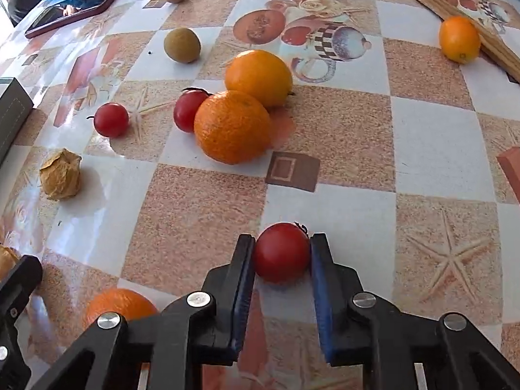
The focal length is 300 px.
Operator: Were the red fruit at (x=111, y=118) swapped with the red tomato at (x=280, y=254), would the red fruit at (x=111, y=118) move toward the left side of the frame?
Robot: no
Operator: In the camera image, which way does the gripper travel when it goes straight from the orange at (x=232, y=125) over to the red fruit at (x=111, y=118): right or left?
Robot: left
